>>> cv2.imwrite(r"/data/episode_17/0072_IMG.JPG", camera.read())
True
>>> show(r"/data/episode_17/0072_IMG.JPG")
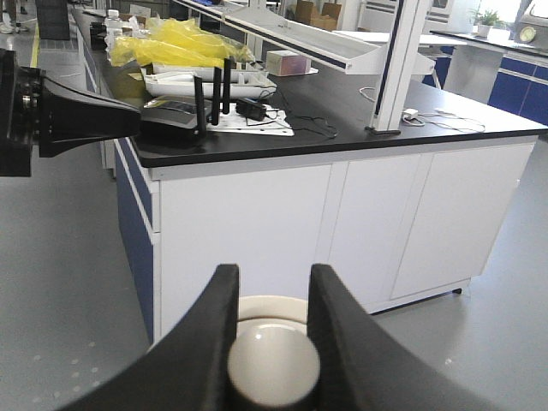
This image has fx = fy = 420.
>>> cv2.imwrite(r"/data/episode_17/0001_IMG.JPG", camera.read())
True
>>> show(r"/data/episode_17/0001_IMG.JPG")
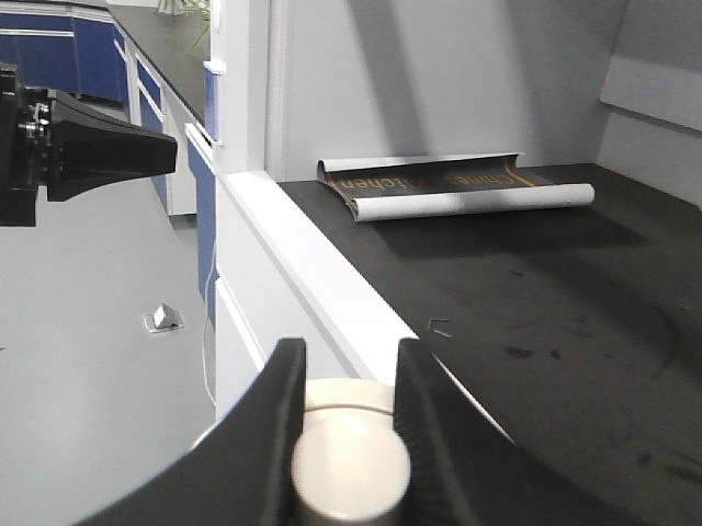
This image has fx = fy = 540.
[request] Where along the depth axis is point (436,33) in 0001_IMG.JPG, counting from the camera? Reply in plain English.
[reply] That's 2.9 feet.
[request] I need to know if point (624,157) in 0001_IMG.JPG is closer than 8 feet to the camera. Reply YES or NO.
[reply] YES
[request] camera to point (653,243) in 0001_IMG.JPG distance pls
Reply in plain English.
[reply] Looks like 2.6 feet.
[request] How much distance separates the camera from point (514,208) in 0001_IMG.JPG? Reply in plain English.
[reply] About 2.7 feet from the camera.
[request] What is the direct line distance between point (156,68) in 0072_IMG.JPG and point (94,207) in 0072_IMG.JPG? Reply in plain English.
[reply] roughly 3.3 feet
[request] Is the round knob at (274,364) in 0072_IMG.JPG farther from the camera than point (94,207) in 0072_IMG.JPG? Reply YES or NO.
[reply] NO
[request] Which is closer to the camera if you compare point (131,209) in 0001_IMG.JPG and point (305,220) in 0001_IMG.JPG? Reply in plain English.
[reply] That's point (305,220) in 0001_IMG.JPG.
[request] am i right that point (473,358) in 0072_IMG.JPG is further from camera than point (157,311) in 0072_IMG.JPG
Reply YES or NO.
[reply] YES
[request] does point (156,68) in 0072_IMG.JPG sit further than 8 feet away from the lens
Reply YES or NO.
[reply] NO
